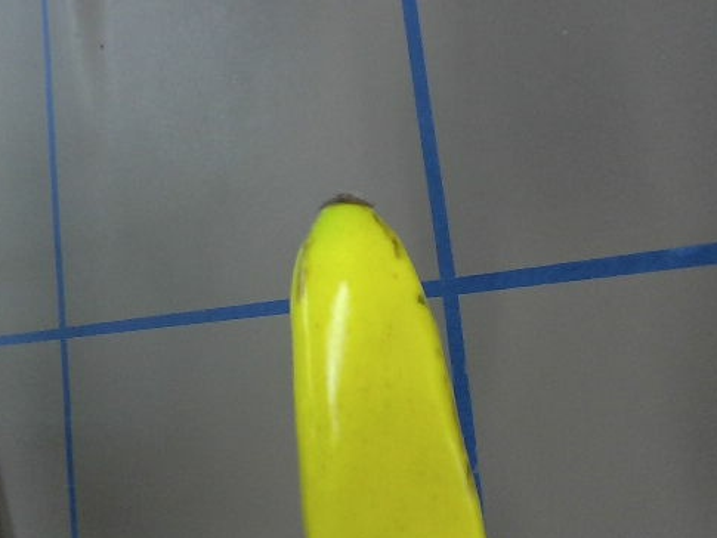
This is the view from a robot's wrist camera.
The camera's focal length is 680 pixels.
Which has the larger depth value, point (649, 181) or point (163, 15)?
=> point (163, 15)
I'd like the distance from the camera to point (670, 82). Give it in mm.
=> 331
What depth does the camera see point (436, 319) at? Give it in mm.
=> 404
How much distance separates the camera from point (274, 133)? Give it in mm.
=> 478
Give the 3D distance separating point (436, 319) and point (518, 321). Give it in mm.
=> 50
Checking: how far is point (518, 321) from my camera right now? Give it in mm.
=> 375
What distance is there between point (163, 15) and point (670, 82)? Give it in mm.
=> 397
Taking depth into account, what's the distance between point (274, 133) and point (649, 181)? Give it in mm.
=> 253
